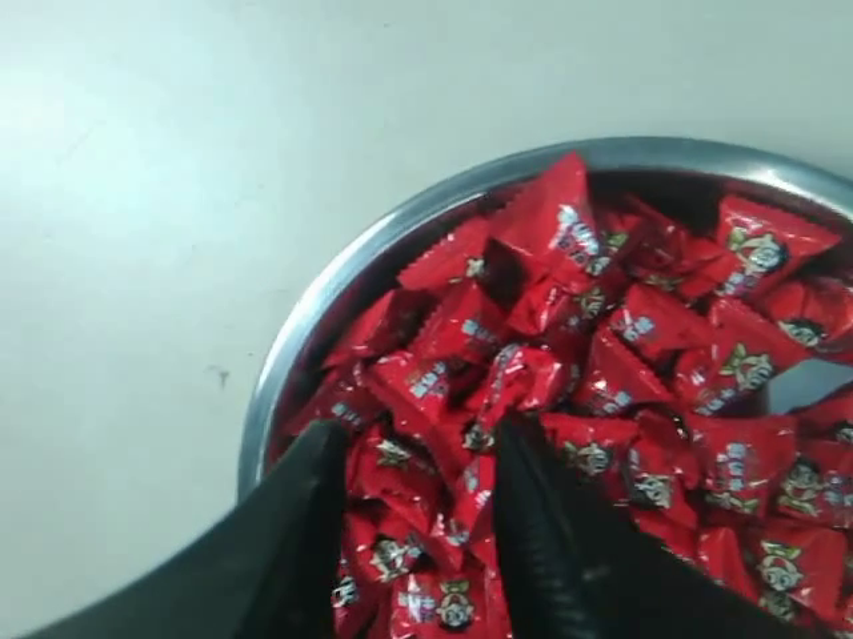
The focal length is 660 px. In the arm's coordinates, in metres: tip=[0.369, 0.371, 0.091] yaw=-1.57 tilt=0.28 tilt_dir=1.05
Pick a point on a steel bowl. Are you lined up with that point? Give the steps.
Steel bowl: pixel (683, 173)
Spot straight below the gripper: (481, 343)
Gap right in the image ≈ 0.050 m
Gap up in the image ≈ 0.052 m
Image right, in the arm's axes = (cos(yaw), sin(yaw)) = (cos(-1.57), sin(-1.57)) = (0.001, -1.000)
Image up, in the arm's axes = (-sin(yaw), cos(yaw)) = (1.000, 0.001)
Move = gap right * image right + gap up * image up = 0.050 * (0.001, -1.000) + 0.052 * (1.000, 0.001) = (0.052, -0.050) m
New position = tip + move = (0.369, 0.371) + (0.052, -0.050) = (0.421, 0.321) m
Length of the move = sqrt(0.052^2 + (-0.050)^2) = 0.072 m
Lined up (within 0.02 m)? 0.072 >= 0.02, so no
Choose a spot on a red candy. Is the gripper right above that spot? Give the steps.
Red candy: pixel (748, 455)
Spot straight below the gripper: (481, 343)
Gap right in the image ≈ 0.079 m
Gap up in the image ≈ -0.030 m
Image right, in the arm's axes = (cos(yaw), sin(yaw)) = (cos(-1.57), sin(-1.57)) = (0.001, -1.000)
Image up, in the arm's axes = (-sin(yaw), cos(yaw)) = (1.000, 0.001)
Move = gap right * image right + gap up * image up = 0.079 * (0.001, -1.000) + (-0.030) * (1.000, 0.001) = (-0.030, -0.079) m
New position = tip + move = (0.369, 0.371) + (-0.030, -0.079) = (0.339, 0.292) m
Length of the move = sqrt((-0.030)^2 + (-0.079)^2) = 0.085 m
Lined up (within 0.02 m)? 0.085 >= 0.02, so no
